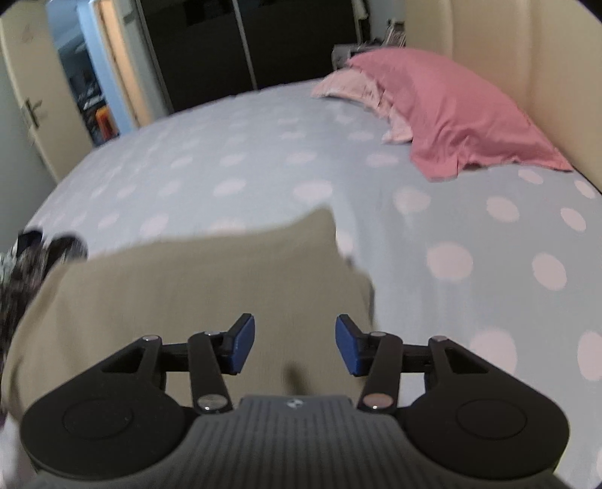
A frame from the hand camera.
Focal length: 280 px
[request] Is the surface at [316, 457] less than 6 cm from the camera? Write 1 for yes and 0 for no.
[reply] 1
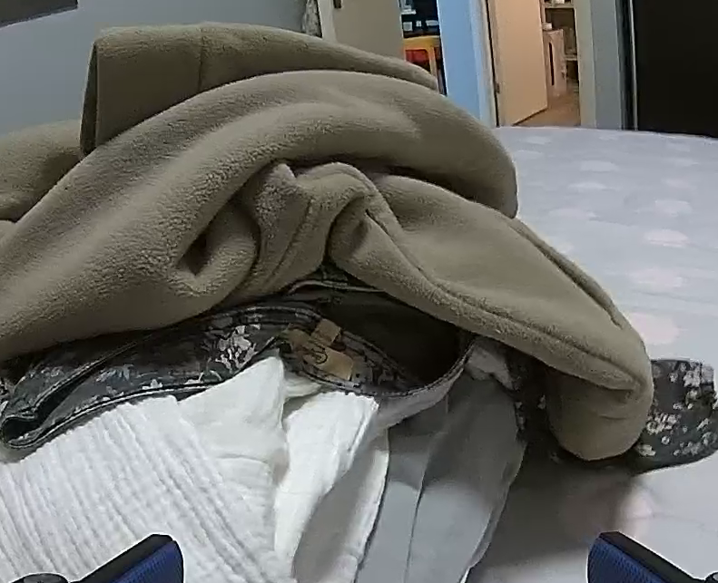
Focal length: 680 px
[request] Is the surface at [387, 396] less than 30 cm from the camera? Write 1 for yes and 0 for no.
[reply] 0
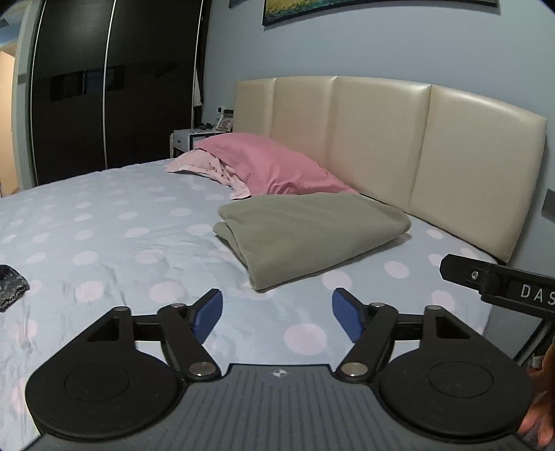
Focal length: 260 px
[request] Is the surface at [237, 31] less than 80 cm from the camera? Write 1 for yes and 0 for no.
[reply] 0
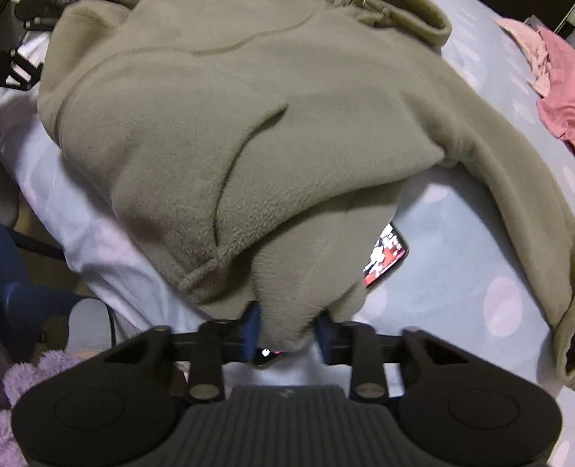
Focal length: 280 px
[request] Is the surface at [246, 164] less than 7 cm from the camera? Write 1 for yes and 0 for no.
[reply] 0
